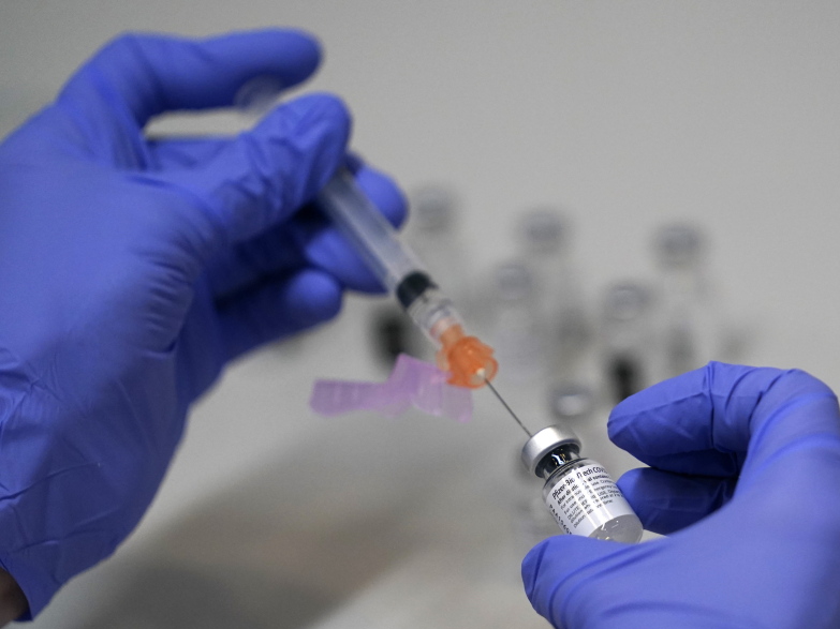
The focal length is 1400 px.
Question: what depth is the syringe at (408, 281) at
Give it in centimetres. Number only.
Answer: 34.4

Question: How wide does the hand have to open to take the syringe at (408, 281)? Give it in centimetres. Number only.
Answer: 1.1

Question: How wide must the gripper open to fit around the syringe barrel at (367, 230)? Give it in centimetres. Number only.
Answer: 1.1

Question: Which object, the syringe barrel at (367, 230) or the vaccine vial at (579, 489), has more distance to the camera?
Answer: syringe barrel

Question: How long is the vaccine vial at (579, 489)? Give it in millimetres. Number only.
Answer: 29

